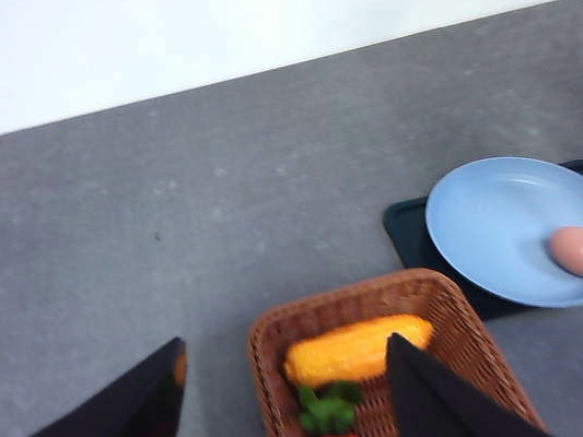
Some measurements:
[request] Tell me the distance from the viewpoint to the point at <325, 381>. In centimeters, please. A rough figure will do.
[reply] About 42 centimeters.
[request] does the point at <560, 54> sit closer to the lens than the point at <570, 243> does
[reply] No.
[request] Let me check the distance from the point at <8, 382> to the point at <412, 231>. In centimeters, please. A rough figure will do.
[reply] About 46 centimeters.
